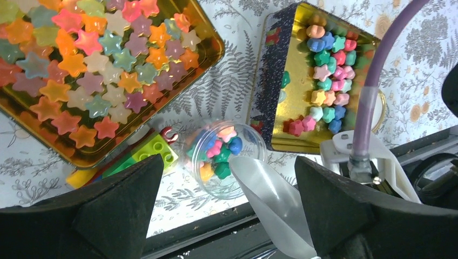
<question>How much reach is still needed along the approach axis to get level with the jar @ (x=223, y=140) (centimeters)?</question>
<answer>7.7 centimeters.</answer>
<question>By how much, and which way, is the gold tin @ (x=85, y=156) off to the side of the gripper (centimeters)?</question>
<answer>My estimate is 13.7 centimeters left.</answer>
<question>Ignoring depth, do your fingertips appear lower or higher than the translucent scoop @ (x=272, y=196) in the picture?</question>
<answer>In the picture, the fingertips appear higher than the translucent scoop @ (x=272, y=196).</answer>
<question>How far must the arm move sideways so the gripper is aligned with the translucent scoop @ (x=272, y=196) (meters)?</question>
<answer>Best guess: 0.042 meters right.</answer>
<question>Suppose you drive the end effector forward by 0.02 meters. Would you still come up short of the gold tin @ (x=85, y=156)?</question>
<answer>Yep.</answer>
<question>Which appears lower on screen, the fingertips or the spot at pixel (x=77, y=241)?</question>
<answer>The spot at pixel (x=77, y=241) is lower in the 2D image.</answer>
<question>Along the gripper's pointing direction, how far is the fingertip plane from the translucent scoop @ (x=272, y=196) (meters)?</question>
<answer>0.011 meters more.</answer>
